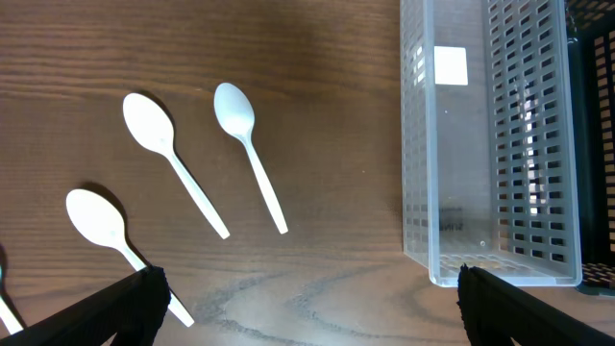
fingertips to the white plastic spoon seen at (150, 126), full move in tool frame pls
Left: 15.7 cm, down: 2.1 cm and forward: 22.5 cm
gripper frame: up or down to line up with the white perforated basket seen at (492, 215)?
Down
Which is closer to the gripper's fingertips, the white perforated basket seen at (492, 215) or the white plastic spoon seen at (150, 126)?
The white plastic spoon
